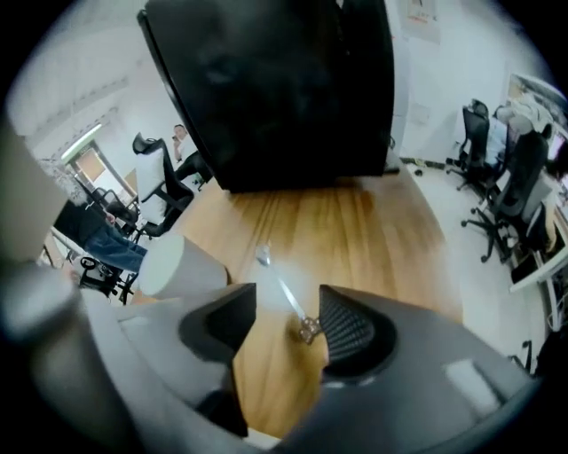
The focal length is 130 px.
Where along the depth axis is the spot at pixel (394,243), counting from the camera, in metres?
0.165 metres
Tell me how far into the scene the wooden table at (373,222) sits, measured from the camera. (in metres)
0.195 metres
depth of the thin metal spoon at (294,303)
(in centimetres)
15.1 centimetres
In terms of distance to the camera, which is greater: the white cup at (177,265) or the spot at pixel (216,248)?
The spot at pixel (216,248)
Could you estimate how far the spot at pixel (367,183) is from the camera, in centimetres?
25.0 centimetres
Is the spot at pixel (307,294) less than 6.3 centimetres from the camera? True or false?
False
